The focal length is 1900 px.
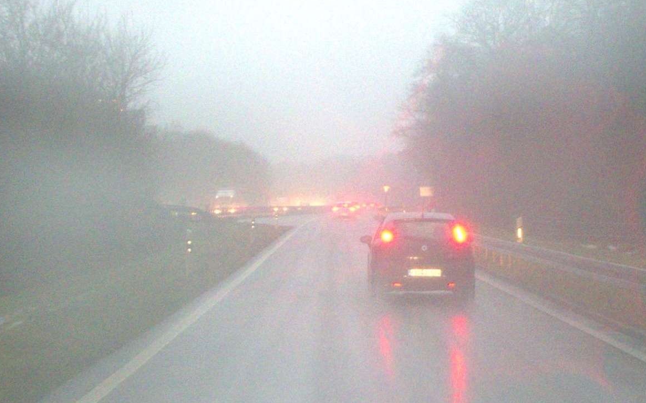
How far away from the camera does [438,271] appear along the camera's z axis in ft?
95.6

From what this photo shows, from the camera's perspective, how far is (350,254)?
2921 cm

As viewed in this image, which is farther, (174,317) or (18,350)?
(174,317)

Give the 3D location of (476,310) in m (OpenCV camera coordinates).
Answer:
(2.36, 1.67, 29.16)

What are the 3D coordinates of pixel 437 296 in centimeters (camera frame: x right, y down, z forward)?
(176, 145, 2920)

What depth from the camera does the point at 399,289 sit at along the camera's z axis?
1150 inches

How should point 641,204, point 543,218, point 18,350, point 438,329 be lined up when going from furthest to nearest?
point 641,204 > point 543,218 > point 438,329 > point 18,350

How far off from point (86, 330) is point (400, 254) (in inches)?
307

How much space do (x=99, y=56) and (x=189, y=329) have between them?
30.9 meters

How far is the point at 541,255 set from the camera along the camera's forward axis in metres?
40.4

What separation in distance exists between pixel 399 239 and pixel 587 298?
3.19 metres

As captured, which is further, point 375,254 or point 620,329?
point 375,254

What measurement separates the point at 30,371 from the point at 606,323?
9.15 metres

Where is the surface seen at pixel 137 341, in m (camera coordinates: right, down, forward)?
(-2.05, 1.54, 20.93)

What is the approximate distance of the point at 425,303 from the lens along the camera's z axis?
1147 inches

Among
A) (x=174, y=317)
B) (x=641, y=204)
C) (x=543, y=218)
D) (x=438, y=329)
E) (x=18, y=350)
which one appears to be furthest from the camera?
(x=641, y=204)

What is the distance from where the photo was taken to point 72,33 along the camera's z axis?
176 feet

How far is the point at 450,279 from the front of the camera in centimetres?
2907

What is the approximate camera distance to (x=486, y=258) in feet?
96.0

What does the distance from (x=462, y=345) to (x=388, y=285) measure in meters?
1.47

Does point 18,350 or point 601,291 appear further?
point 601,291

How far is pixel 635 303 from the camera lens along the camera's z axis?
27106 mm

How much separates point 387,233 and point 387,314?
1252 mm
